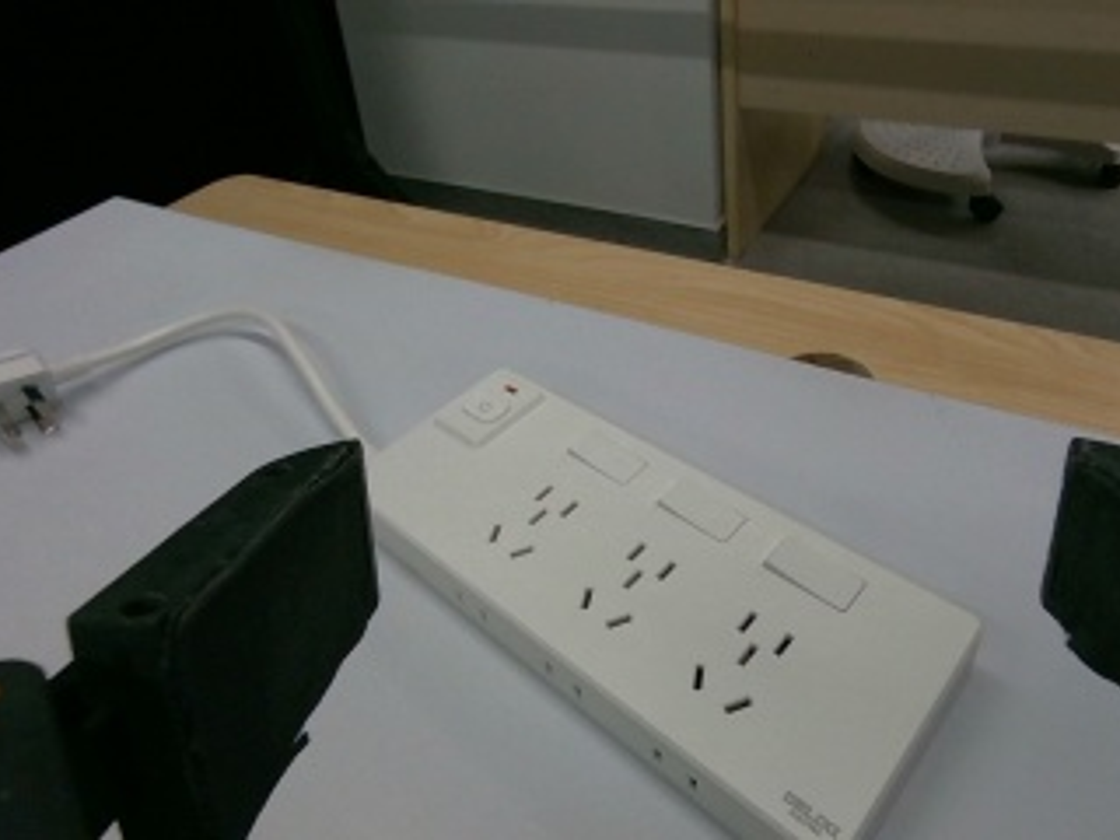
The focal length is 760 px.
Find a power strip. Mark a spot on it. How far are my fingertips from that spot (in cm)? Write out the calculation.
Where the fingertips would meet: at (702, 463), depth: about 11.2 cm
Power strip: at (750, 652), depth: about 21.9 cm
Ahead = object depth - fingertip depth = 21.9 - 11.2 = 10.7 cm
Right of the fingertips: about 2.2 cm
Down from the fingertips: about 6.1 cm
Distance = sqrt(ahead^2 + right^2 + down^2) = sqrt(10.7^2 + 2.2^2 + 6.1^2) = 12.5 cm
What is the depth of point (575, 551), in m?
0.25
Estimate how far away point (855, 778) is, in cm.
19.0
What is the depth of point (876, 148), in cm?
172.3
